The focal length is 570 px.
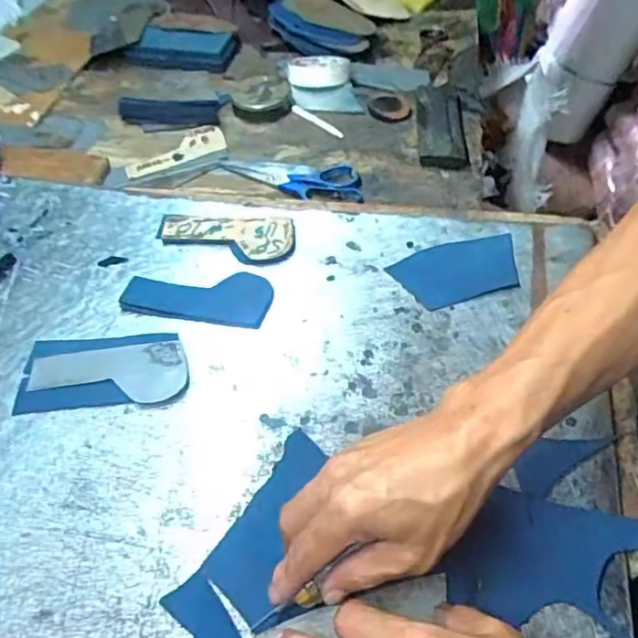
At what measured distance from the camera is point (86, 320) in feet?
1.66

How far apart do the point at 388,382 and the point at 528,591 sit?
0.17 m

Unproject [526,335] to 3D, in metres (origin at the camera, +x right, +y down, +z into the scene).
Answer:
(0.118, 0.010, 0.323)

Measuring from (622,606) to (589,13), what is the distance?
77.40 inches

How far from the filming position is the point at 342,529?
29.2 cm

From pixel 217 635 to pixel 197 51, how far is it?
2.489 feet

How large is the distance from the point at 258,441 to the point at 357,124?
0.45 m

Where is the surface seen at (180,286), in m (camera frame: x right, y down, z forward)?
(-0.126, -0.030, 0.518)

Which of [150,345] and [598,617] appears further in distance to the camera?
[150,345]

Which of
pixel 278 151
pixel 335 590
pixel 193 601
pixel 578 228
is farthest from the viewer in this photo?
pixel 278 151

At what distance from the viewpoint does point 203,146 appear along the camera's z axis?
0.69 m

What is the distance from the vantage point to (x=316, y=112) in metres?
0.73

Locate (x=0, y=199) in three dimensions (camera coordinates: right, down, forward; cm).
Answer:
(-34.3, -12.8, 61.1)

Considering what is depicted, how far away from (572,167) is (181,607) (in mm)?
1955

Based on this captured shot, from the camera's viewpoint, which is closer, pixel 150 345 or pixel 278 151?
pixel 150 345

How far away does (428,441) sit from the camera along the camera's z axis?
31.0cm

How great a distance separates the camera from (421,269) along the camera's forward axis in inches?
20.12

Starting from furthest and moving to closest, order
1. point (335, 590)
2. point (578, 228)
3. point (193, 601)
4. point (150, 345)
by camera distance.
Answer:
point (578, 228), point (150, 345), point (193, 601), point (335, 590)

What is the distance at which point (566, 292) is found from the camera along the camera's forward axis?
1.073 feet

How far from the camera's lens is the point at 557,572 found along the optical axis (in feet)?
1.17

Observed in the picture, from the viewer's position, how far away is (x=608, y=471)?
1.291 ft

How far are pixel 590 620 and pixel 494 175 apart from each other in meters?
0.91
